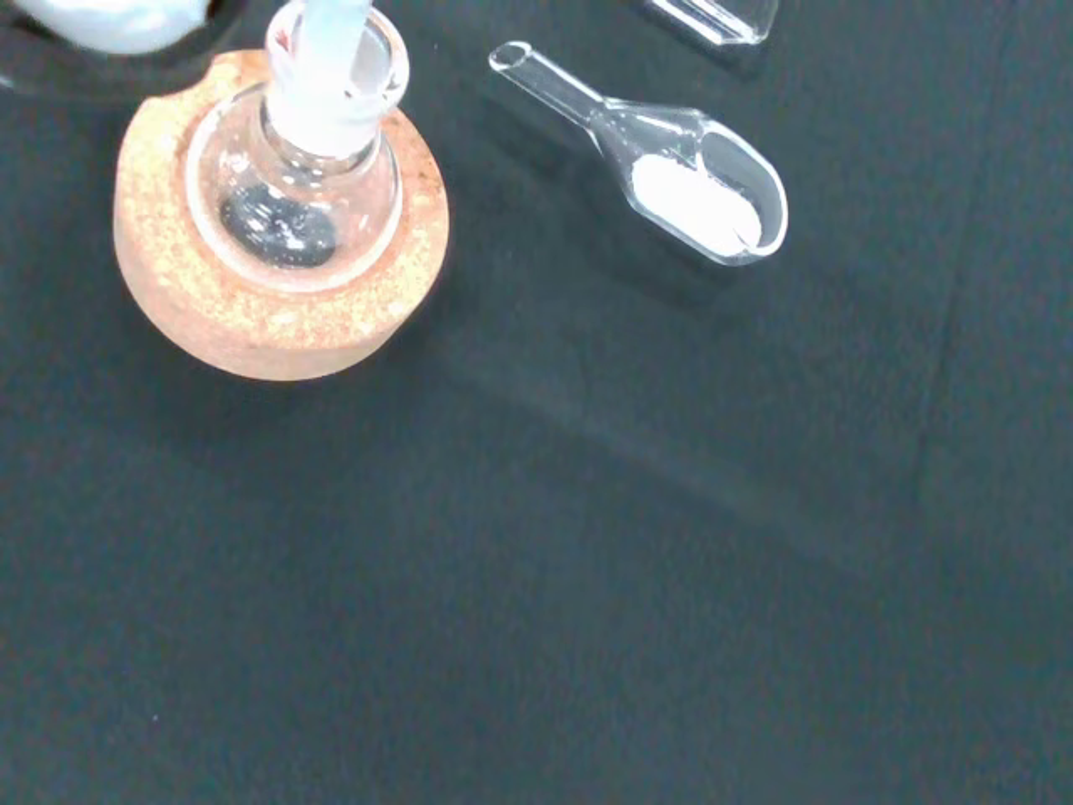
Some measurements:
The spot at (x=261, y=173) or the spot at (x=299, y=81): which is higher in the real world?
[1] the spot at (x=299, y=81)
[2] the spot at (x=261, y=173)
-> [1] the spot at (x=299, y=81)
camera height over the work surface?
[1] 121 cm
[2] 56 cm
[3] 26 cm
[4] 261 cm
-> [3] 26 cm
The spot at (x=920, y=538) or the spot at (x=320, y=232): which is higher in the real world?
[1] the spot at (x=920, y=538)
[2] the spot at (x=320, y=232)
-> [2] the spot at (x=320, y=232)
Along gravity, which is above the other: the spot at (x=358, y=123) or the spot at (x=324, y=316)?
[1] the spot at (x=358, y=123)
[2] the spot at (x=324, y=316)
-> [1] the spot at (x=358, y=123)
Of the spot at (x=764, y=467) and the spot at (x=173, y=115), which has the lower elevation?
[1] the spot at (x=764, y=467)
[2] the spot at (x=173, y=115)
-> [1] the spot at (x=764, y=467)
